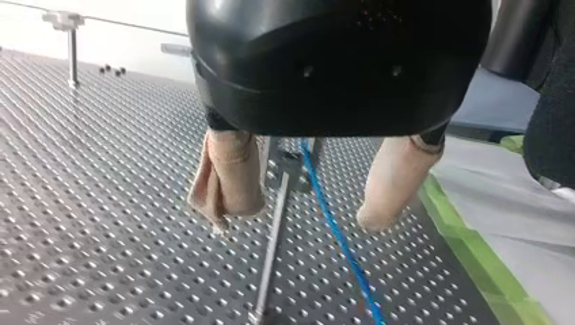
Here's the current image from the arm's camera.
- point-to-point distance the thin metal post at (273, 247)–the point at (463, 291): 20.0 centimetres
- dist the point at (476, 160) to the point at (171, 167): 55.7 centimetres
- d(the point at (130, 225), the point at (63, 302)): 9.9 centimetres
- the point at (560, 31) vs the thin metal post at (273, 247) farther: The point at (560, 31)
- the point at (463, 291) range from camera: 36.5 centimetres
